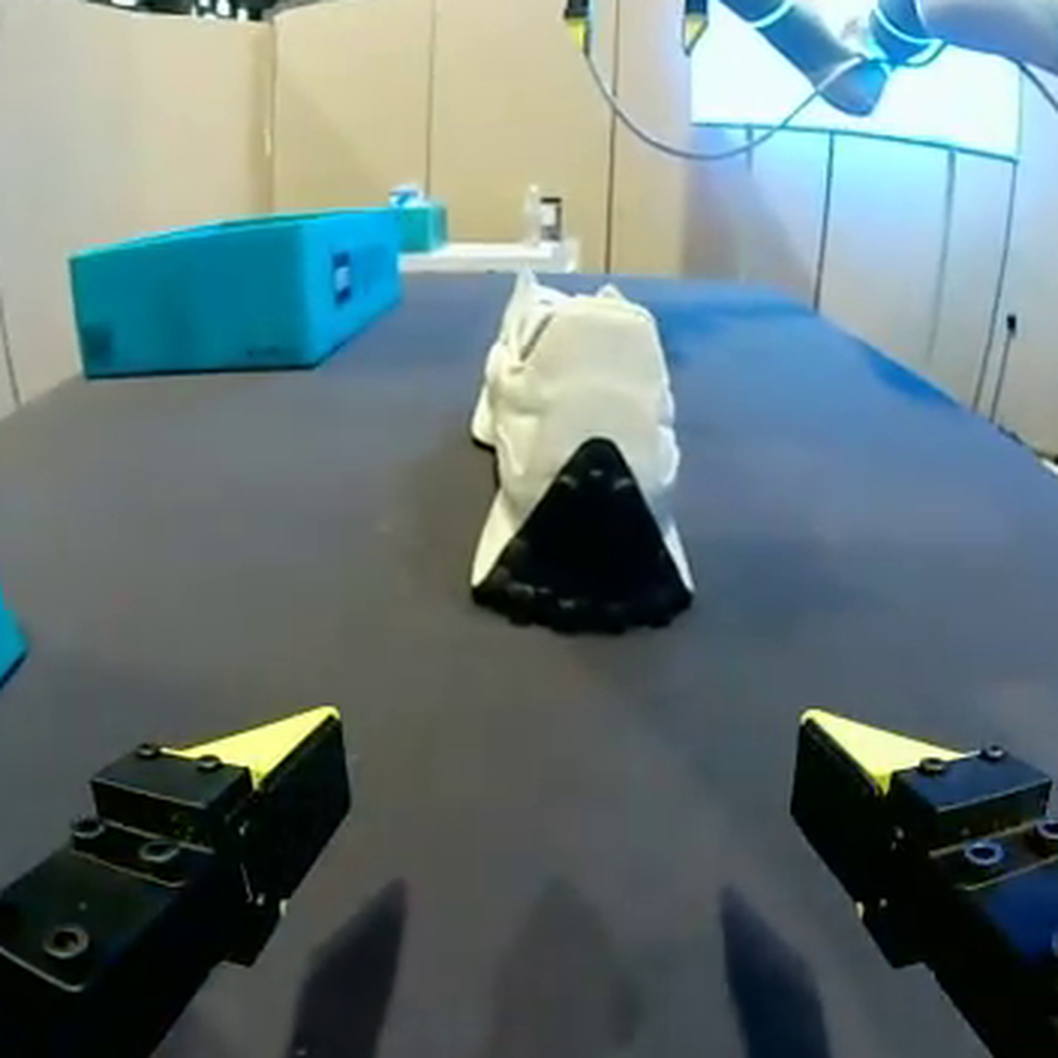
Q: If the shoebox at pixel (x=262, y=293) were shoved straight toward the shoe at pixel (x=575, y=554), which way would it slide in the camera's view, left or right?
A: Right
Q: Suppose each object is pasted where the other one was. Is the shoebox now to the right or left of the shoe?
A: Right
Q: If the two objects were actually the same size, which would look smaller in the image, the shoe or the shoebox?
A: The shoebox
Q: Scanning the photo from top to bottom, which of the shoebox or the shoe would you reach last?
A: The shoe
